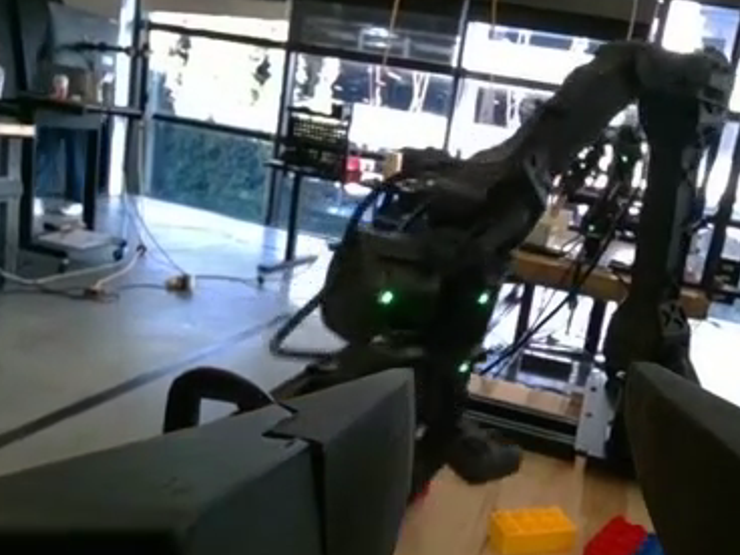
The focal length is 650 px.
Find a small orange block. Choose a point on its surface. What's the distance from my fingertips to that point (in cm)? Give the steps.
Where the fingertips would meet: pixel (521, 394), depth ≈ 11.0 cm
Small orange block: pixel (527, 529), depth ≈ 51.0 cm
Forward = object depth − fingertip depth = 51.0 − 11.0 = 40.0 cm
Right of the fingertips ≈ 4.2 cm
Down from the fingertips ≈ 17.6 cm
Distance = √(forward² + right² + down²) = √(40.0² + 4.2² + 17.6²) = 43.9 cm
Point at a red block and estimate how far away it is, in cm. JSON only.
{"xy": [612, 545], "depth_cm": 50.6}
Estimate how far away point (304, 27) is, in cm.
453.4
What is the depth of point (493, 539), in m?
0.510
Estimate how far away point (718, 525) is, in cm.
7.5
